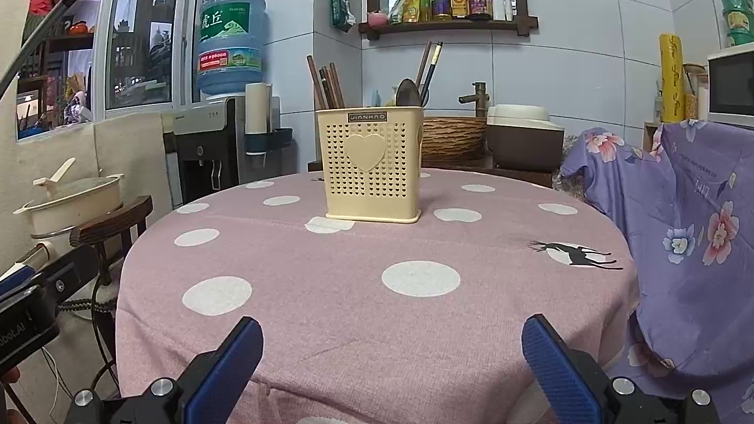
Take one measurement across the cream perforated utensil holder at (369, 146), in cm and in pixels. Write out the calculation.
Actual span ~ 13.4 cm
Edges: (323, 165), (419, 165)
Span in the image = 419 - 323 = 96 px
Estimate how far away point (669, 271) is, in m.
0.64
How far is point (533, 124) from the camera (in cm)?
78.2
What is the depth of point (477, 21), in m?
1.07
